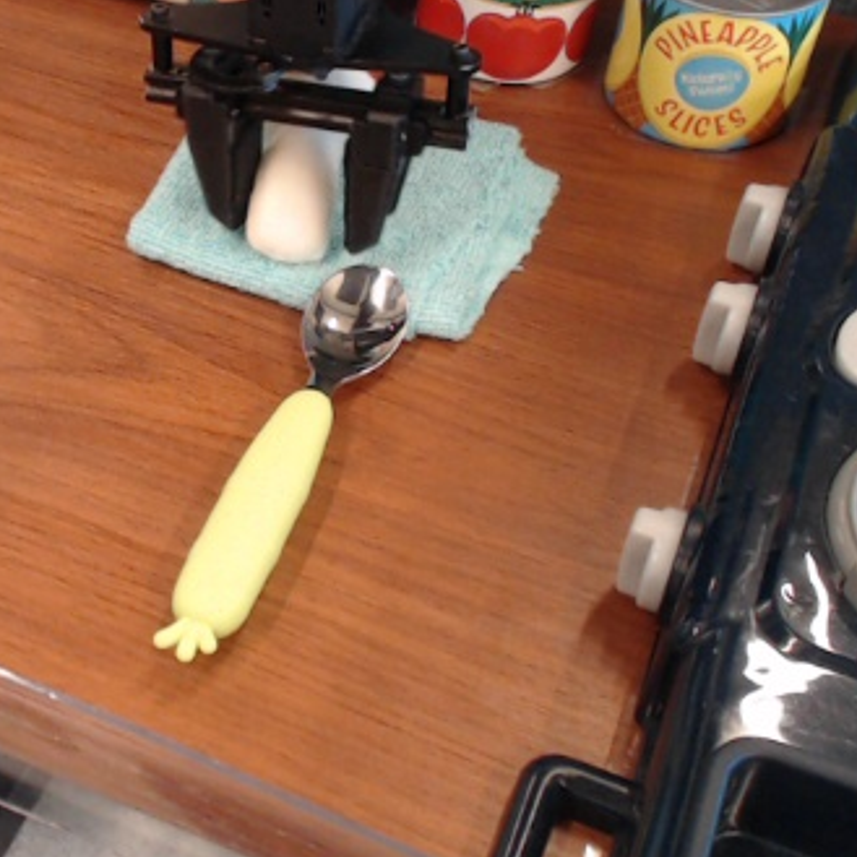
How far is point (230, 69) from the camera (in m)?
0.479
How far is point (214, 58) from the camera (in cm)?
47.4
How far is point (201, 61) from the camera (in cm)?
47.4
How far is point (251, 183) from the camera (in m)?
0.511
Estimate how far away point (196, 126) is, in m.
0.479
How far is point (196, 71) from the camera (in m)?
0.475
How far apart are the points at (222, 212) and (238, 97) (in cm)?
3.9
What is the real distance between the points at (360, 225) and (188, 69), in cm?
7.1
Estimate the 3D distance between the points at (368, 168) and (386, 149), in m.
0.009
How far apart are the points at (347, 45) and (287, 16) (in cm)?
2.0
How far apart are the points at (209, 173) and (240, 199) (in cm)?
1.8
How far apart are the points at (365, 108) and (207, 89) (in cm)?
4.8
